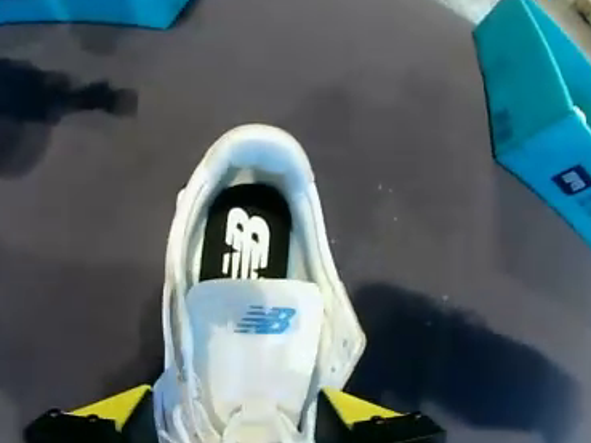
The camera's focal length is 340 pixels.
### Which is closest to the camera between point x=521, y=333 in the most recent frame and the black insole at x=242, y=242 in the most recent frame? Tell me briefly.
the black insole at x=242, y=242 in the most recent frame

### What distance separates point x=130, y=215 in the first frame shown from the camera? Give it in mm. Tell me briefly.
240 millimeters.

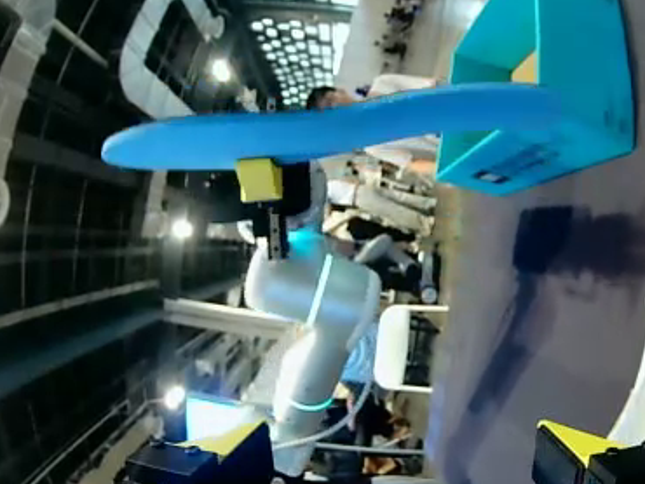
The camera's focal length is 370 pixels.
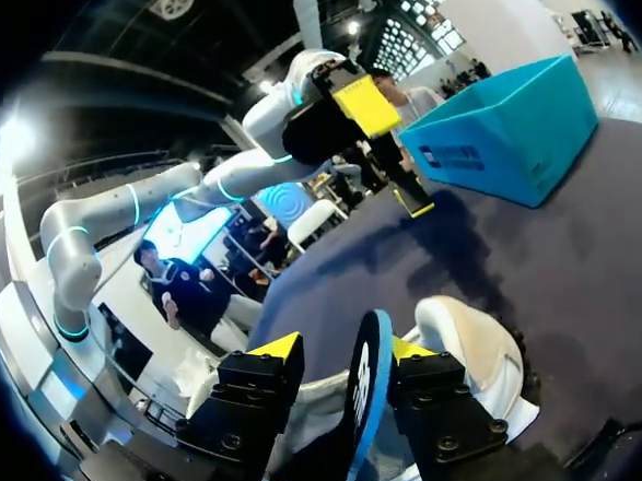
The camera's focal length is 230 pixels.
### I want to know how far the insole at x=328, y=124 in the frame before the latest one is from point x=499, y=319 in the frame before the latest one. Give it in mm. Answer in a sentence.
It's about 542 millimeters.

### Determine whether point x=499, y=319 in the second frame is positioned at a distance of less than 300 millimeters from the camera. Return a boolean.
False

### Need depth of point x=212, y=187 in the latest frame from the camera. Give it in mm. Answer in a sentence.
I'd say 490 millimeters.

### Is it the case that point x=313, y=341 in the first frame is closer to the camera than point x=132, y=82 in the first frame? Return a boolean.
True

